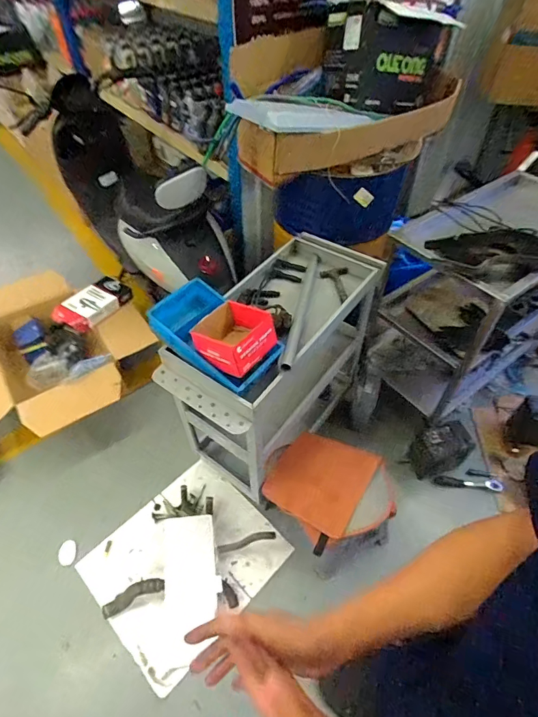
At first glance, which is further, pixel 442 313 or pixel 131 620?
pixel 442 313

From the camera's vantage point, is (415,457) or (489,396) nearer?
(415,457)

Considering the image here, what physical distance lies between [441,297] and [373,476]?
0.813 meters

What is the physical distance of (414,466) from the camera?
165.0 cm

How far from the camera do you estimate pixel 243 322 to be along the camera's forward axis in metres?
1.137

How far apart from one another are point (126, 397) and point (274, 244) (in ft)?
3.521

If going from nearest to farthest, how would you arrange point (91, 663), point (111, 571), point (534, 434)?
point (91, 663) < point (111, 571) < point (534, 434)

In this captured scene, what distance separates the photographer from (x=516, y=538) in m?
0.440

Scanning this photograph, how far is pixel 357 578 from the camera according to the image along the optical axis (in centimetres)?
141.7

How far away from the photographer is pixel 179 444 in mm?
1842

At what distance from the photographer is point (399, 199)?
1.744 meters

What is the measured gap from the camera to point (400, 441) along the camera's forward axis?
180.8 cm

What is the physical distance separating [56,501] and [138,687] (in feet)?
2.475

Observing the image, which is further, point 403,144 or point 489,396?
point 489,396

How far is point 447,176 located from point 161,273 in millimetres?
1358

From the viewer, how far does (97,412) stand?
172.4 cm

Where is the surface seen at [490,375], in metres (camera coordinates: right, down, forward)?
(1.027, 0.081, 1.876)

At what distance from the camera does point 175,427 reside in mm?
1836

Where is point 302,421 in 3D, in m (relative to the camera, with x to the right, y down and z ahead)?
(0.150, 0.280, 1.792)

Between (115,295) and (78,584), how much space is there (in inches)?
49.06

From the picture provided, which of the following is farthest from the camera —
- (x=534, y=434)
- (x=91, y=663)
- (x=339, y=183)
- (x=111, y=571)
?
(x=534, y=434)

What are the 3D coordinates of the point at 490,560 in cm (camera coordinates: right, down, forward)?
(24.1, 22.0, 44.0)

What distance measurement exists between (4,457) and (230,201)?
1625 millimetres
